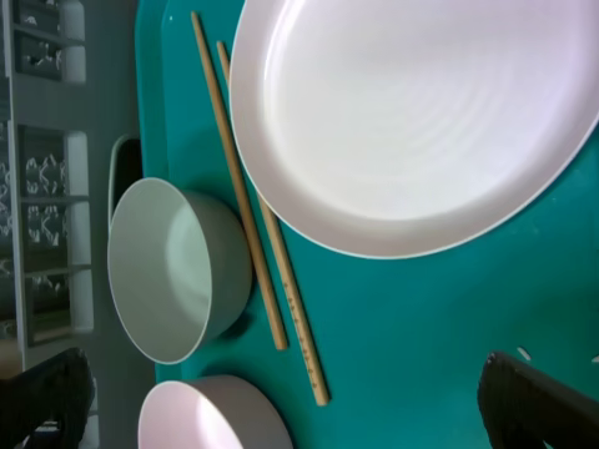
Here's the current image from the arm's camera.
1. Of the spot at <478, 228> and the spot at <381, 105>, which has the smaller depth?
The spot at <478, 228>
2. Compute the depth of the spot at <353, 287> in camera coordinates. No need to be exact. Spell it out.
Twenty-three centimetres
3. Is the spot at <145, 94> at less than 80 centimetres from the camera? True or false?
True
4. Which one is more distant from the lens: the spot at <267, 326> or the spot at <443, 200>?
The spot at <267, 326>
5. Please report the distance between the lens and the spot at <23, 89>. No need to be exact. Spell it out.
Twenty-six centimetres
